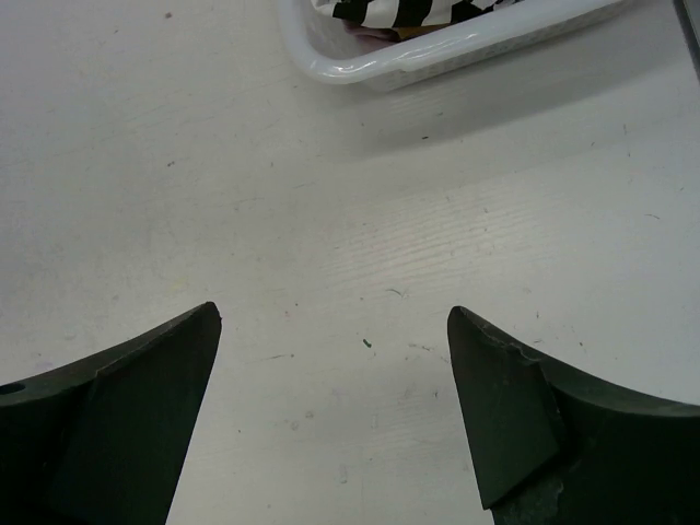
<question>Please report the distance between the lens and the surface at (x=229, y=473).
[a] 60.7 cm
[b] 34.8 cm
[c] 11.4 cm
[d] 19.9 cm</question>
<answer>[b] 34.8 cm</answer>
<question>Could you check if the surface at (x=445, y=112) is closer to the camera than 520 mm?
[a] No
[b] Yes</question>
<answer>[b] Yes</answer>
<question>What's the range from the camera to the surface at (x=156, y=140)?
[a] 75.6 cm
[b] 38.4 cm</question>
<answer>[b] 38.4 cm</answer>
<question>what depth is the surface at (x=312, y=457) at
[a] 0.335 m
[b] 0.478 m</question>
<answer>[a] 0.335 m</answer>
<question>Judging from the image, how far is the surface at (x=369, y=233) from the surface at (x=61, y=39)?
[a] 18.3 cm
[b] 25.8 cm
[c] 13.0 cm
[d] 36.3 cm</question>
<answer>[d] 36.3 cm</answer>
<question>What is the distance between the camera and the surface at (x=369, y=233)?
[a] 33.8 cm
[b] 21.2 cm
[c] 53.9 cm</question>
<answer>[a] 33.8 cm</answer>
